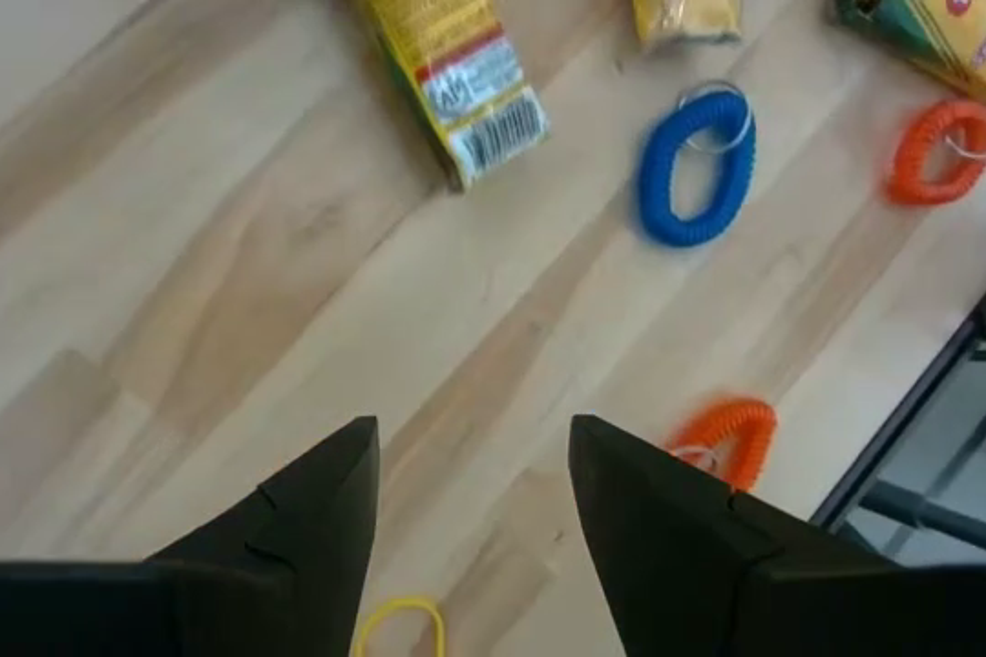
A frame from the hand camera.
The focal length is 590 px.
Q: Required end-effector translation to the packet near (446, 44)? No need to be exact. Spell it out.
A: Left zero centimetres / up seven centimetres / forward seven centimetres.
